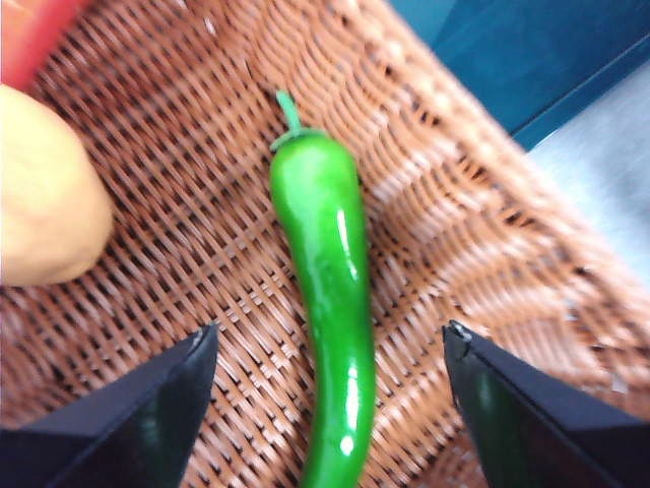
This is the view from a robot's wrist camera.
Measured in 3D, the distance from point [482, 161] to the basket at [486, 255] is 1.4 inches.
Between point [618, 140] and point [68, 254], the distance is 9.4 inches.
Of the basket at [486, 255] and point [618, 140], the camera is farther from point [618, 140].
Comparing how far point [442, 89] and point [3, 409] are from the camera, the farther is point [3, 409].
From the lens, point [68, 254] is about 5.9 inches away.
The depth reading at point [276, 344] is 7.3 inches.
